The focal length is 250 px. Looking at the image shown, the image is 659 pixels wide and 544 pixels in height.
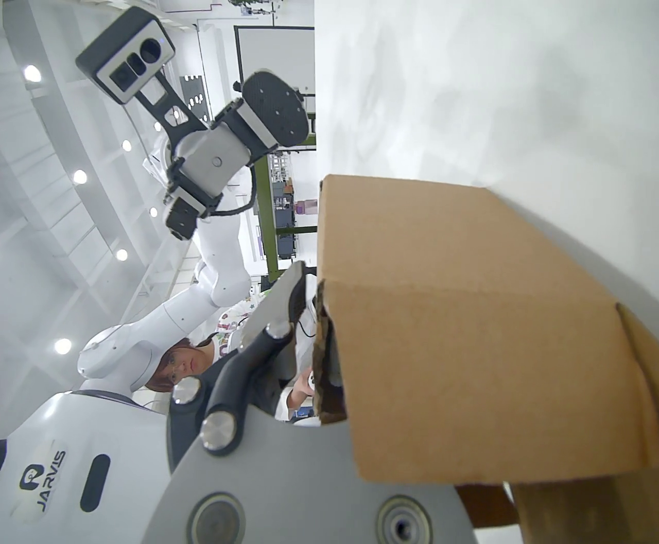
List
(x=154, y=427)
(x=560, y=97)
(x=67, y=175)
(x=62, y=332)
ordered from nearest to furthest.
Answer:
(x=560, y=97) < (x=154, y=427) < (x=62, y=332) < (x=67, y=175)

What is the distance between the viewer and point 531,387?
0.05 meters

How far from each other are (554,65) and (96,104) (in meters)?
6.40

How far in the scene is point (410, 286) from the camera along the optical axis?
0.06 metres

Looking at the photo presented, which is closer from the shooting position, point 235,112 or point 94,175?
point 235,112

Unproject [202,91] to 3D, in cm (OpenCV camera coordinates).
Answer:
(-285.9, -398.6, 570.1)

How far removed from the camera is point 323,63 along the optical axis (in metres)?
0.39

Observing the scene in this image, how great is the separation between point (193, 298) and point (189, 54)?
726.8 cm

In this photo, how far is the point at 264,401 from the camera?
0.07 metres

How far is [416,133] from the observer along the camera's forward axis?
16.6cm

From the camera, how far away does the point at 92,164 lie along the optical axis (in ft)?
13.43

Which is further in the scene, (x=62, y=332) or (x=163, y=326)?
(x=62, y=332)

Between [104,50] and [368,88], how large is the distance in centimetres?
21.2

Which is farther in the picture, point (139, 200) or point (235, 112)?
point (139, 200)

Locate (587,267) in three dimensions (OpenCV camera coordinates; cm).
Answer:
(8.7, 0.3, 7.3)

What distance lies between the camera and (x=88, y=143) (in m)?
4.03

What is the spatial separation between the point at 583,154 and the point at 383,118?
17.0cm

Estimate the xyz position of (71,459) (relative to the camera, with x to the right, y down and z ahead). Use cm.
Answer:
(-33.8, 27.2, 28.9)

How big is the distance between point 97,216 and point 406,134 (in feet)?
20.05

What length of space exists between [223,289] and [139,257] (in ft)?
18.40

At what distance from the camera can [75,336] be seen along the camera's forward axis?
3.77m

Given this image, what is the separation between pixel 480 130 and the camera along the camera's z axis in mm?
111

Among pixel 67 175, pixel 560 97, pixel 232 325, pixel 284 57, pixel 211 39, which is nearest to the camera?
pixel 560 97
